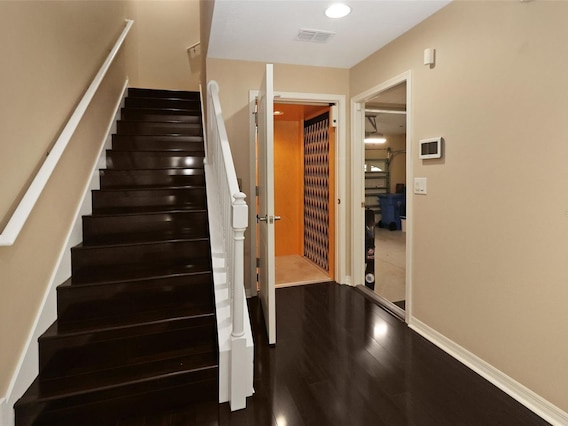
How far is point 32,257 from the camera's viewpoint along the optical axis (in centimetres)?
164

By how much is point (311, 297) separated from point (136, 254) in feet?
6.00

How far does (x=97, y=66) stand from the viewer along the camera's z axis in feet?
8.83

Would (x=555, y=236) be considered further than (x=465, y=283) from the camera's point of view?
No

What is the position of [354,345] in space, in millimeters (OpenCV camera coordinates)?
(525, 990, 2388)

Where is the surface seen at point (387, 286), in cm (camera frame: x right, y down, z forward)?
(126, 89, 389)

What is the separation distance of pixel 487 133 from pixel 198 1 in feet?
16.5

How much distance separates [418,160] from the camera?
8.39ft

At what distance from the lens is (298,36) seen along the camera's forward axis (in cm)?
270

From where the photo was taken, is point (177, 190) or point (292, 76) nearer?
point (177, 190)

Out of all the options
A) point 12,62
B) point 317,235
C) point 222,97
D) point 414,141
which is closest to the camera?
point 12,62

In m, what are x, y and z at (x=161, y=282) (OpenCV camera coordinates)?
(-0.80, 0.45, 2.07)

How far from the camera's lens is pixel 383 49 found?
2.92 meters

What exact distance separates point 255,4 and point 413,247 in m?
2.18

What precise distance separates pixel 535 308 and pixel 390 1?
2100 mm

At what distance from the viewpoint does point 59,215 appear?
1.96 metres

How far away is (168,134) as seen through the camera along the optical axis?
3493 mm

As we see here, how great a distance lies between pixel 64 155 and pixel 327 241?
115 inches

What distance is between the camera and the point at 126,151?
9.65 ft

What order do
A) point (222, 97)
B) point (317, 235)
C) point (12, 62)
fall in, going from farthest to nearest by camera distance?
point (317, 235) > point (222, 97) > point (12, 62)

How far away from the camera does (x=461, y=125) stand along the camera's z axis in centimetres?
215

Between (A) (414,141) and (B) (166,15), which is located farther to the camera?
(B) (166,15)

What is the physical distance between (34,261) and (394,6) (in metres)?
2.75
